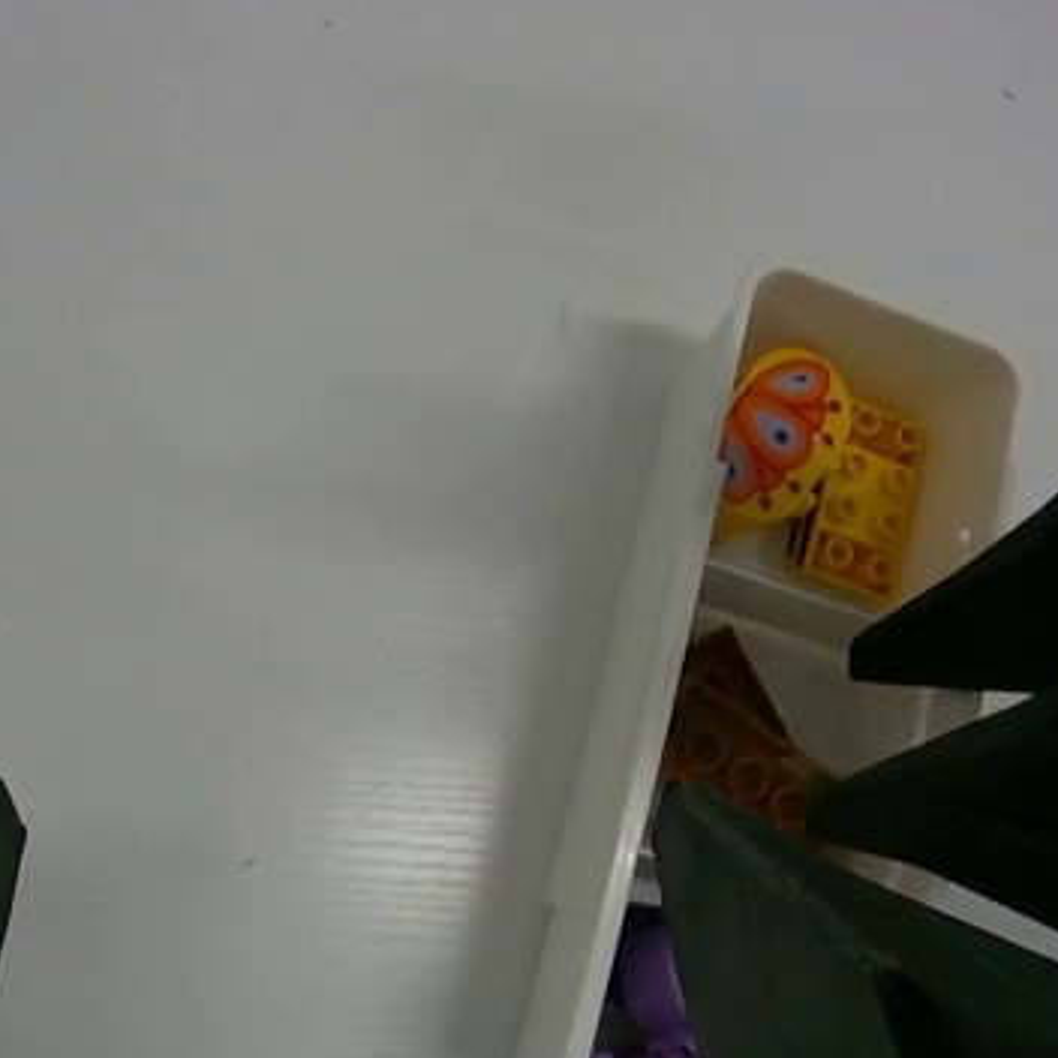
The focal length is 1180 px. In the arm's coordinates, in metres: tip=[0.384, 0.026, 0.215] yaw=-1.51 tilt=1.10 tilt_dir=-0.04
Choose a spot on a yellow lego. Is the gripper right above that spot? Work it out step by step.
Yellow lego: at (849, 542)
Going straight down, the gripper lands at: (229, 880)
Offset right in the picture ≈ 0.197 m
Offset up in the picture ≈ 0.105 m
Picture right, in the arm's axes = (cos(yaw), sin(yaw)) = (cos(-1.51), sin(-1.51)) = (0.061, -0.998)
Picture up, in the arm's axes = (-sin(yaw), cos(yaw)) = (0.998, 0.061)
Move = offset right * picture right + offset up * picture up = 0.197 * (0.061, -0.998) + 0.105 * (0.998, 0.061) = (0.117, -0.190) m
Target = tip + move = (0.384, 0.026) + (0.117, -0.190) = (0.501, -0.164) m
Length of the move = sqrt(0.117^2 + (-0.190)^2) = 0.223 m
Lined up (within 0.02 m)? 0.223 >= 0.02, so no
